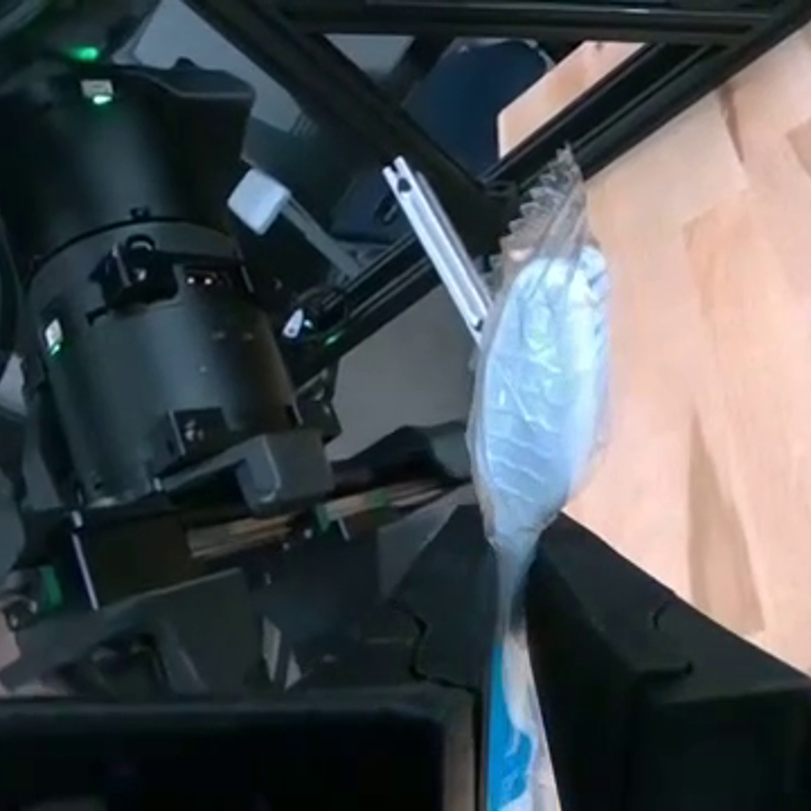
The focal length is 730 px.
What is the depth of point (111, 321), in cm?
16.9
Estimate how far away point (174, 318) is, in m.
0.17
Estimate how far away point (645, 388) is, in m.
0.40
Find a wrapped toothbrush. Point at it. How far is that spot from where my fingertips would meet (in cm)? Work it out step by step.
Where the fingertips would meet: pixel (516, 531), depth ≈ 10.9 cm
Wrapped toothbrush: pixel (541, 386), depth ≈ 9.0 cm
Forward = object depth - fingertip depth = 9.0 - 10.9 = -1.9 cm
Right of the fingertips ≈ 0.1 cm
Down from the fingertips ≈ -2.1 cm
Distance = √(forward² + right² + down²) = √((-1.9)² + 0.1² + (-2.1)²) = 2.8 cm
